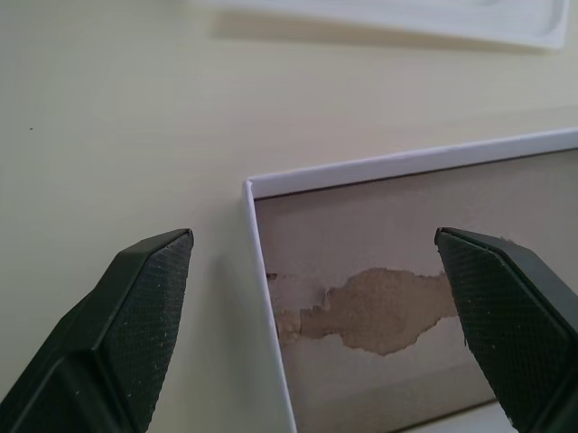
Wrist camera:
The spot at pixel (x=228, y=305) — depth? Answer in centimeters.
Around 11.9 centimeters.

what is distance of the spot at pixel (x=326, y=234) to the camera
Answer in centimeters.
12.8 centimeters from the camera.

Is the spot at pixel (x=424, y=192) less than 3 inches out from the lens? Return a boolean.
False

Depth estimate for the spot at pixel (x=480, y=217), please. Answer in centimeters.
Its depth is about 14.0 centimeters.

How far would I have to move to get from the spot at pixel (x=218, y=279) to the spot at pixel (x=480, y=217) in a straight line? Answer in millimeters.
I'd say 104 millimeters.

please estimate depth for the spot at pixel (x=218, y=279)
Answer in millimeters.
The depth is 121 millimeters.

